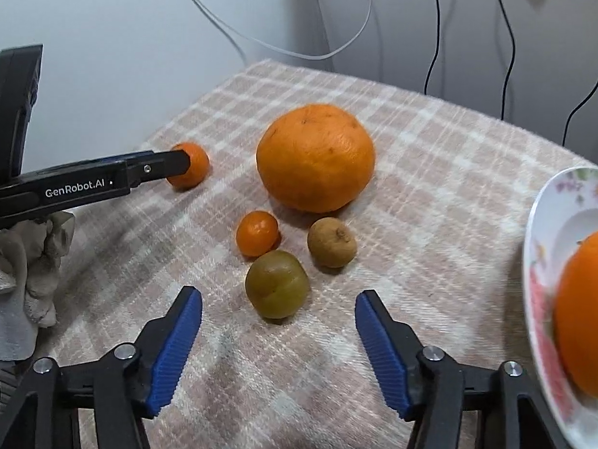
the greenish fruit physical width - 3.1 centimeters
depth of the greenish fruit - 13.7 centimeters
